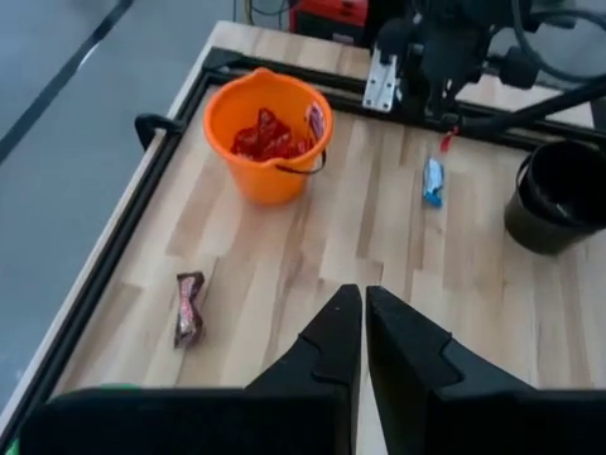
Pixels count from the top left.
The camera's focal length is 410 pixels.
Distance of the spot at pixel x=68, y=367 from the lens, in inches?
19.8 in
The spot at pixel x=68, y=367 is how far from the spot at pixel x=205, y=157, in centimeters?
34.9 cm
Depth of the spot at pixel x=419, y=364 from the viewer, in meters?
0.064 m
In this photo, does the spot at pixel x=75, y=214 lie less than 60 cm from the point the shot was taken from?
No
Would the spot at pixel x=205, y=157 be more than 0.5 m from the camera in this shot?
Yes
